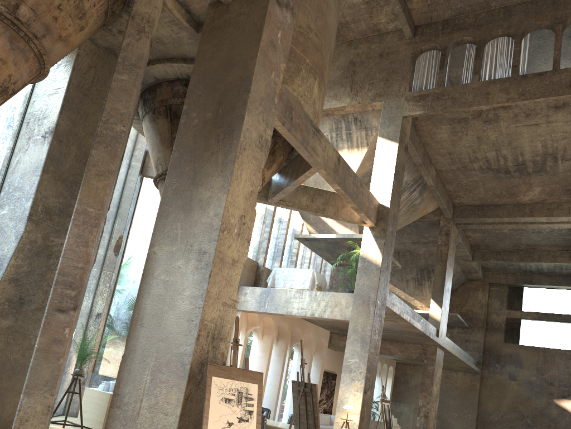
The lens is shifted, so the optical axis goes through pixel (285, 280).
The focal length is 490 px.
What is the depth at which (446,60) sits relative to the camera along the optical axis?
12847 mm

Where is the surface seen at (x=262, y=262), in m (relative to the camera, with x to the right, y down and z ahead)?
(-0.74, -0.59, 15.65)

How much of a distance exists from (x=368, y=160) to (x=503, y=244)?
1080cm

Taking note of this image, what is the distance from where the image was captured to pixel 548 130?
13286mm

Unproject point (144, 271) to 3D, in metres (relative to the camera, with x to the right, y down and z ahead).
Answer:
(-1.75, -0.12, 6.10)

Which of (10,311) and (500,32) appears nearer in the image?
(10,311)

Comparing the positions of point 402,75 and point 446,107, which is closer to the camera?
point 446,107

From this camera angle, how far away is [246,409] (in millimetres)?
5296

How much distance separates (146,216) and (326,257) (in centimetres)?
3813

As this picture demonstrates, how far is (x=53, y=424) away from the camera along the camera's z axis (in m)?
9.04

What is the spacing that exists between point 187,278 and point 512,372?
23723 millimetres

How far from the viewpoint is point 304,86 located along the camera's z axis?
29.9 feet

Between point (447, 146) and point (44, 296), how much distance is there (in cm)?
1215

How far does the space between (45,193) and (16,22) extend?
8.54 feet

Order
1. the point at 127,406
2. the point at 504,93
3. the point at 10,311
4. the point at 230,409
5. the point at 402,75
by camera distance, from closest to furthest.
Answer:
1. the point at 230,409
2. the point at 127,406
3. the point at 10,311
4. the point at 504,93
5. the point at 402,75

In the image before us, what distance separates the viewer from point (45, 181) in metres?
7.54

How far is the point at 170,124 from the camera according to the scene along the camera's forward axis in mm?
8958

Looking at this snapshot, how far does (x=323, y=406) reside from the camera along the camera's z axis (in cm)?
2004

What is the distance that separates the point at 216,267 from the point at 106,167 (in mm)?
1927

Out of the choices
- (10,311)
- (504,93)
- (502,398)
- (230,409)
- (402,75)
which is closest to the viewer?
(230,409)

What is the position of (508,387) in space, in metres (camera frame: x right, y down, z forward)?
(11.41, 5.46, 25.03)

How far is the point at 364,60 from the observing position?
13986mm

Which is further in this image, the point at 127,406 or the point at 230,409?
the point at 127,406
